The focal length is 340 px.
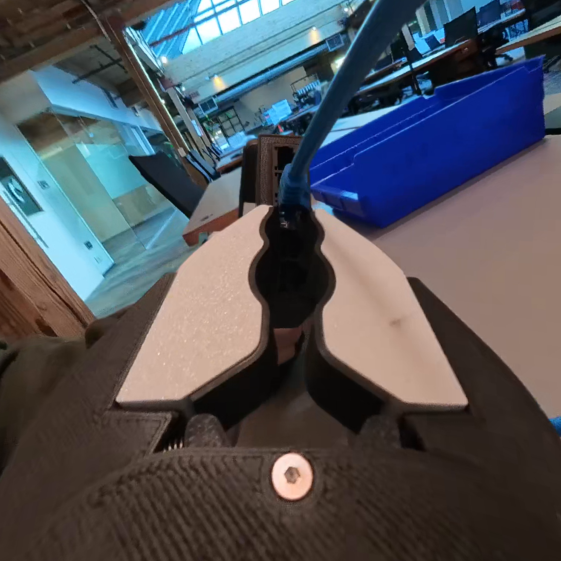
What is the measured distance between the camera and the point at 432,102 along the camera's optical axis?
1.858 feet

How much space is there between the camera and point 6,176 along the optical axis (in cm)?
404.1

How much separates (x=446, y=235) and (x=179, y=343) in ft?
1.103

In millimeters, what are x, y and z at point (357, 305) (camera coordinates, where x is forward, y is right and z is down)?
(86, 19, 5)

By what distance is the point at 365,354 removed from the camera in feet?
0.245

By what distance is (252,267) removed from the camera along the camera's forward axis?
0.320 feet

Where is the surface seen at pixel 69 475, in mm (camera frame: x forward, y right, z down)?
(59, -33, 29)

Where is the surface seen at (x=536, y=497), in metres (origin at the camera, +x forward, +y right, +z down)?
(0.055, 0.038, 0.032)

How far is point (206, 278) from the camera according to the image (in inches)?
3.71

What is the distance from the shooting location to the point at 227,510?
52mm

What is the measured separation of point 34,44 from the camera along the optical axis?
13.439ft

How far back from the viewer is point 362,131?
0.569 metres

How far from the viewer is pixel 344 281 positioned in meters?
0.093
